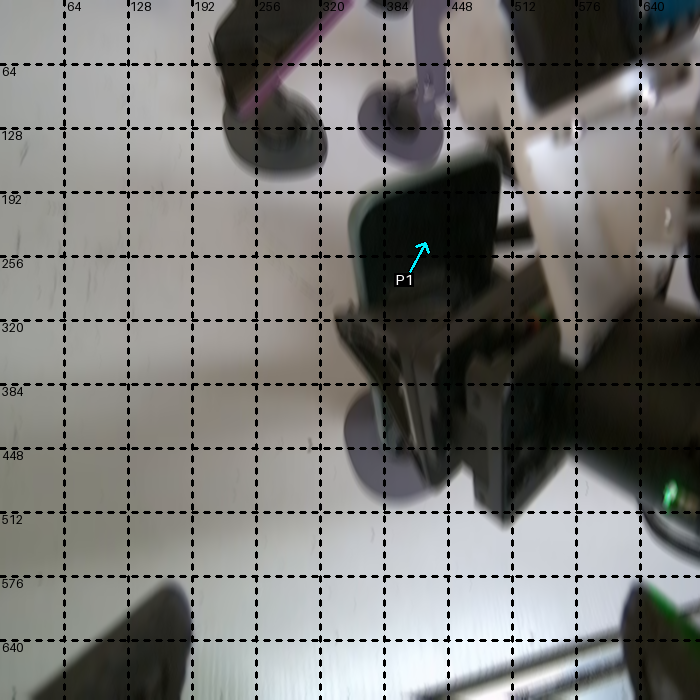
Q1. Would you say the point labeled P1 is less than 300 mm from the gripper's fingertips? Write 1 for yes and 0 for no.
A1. 1

